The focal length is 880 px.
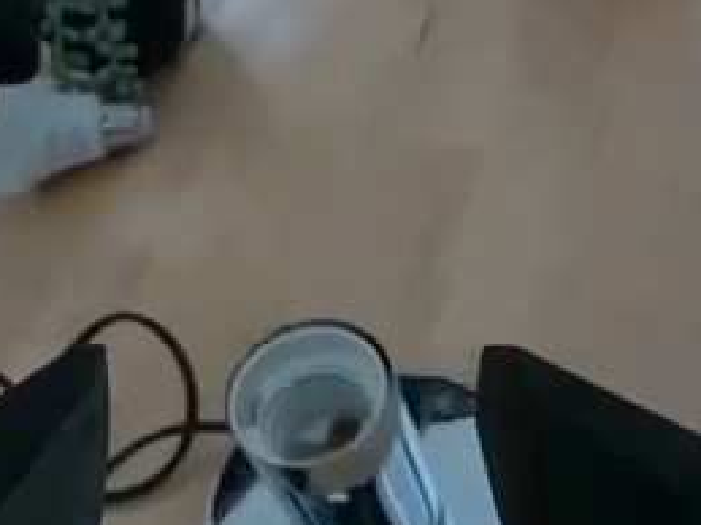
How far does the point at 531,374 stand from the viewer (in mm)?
100

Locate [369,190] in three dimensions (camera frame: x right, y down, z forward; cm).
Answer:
(0.6, -2.9, 35.7)

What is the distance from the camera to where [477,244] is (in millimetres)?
321

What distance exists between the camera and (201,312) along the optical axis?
0.338 metres

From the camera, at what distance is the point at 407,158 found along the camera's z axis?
1.188 feet

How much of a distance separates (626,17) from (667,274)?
0.138 metres

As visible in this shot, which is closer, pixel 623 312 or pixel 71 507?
pixel 71 507

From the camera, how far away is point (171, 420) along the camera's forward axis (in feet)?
1.014

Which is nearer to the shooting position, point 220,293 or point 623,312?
point 623,312

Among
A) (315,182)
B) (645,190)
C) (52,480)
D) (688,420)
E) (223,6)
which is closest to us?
(52,480)

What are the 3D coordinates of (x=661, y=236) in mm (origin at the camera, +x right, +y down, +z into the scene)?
(98, -9, 300)

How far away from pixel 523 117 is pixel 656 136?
0.050 m

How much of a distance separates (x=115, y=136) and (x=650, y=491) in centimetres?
36.7

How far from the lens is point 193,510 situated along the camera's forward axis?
0.287m

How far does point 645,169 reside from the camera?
1.055ft

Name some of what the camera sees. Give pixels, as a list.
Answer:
- socket [320,415]

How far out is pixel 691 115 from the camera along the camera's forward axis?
0.332 metres

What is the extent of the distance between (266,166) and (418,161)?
69 millimetres
